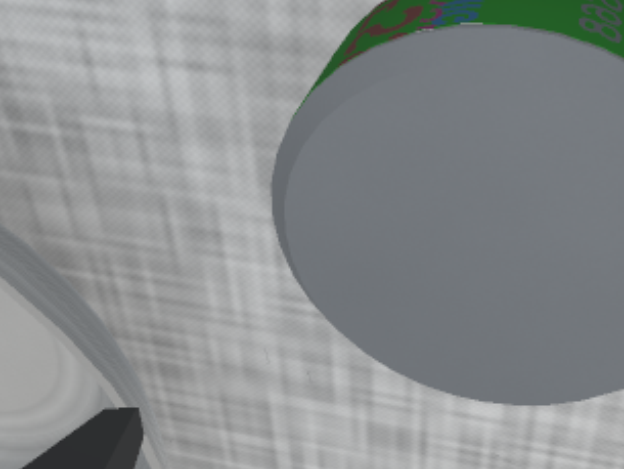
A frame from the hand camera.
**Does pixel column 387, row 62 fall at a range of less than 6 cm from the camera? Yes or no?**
No.

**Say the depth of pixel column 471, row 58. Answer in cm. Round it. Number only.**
12

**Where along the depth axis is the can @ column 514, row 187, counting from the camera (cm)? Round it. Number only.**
13

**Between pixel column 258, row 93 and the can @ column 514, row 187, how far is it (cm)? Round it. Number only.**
7

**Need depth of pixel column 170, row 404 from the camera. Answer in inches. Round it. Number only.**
10

